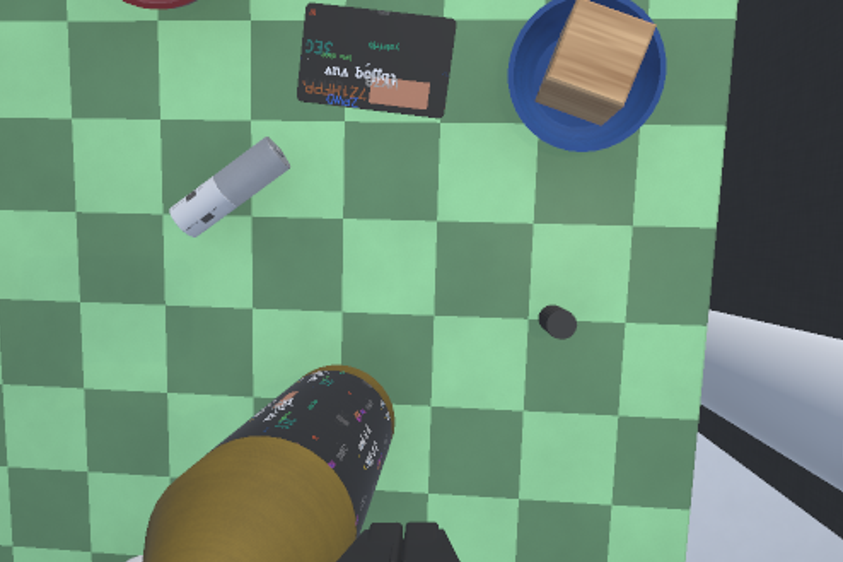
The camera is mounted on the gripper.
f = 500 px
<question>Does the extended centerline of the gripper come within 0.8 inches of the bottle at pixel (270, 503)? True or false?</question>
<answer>false</answer>
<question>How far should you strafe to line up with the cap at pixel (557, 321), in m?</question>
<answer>0.070 meters right</answer>
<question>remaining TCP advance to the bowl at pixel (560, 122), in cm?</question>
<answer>~18.7 centimeters</answer>
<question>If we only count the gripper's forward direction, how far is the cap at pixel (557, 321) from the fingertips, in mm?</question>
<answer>~162 millimeters</answer>
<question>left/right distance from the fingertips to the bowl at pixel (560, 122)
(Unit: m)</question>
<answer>0.074 meters right</answer>
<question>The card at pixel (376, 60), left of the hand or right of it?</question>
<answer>left</answer>
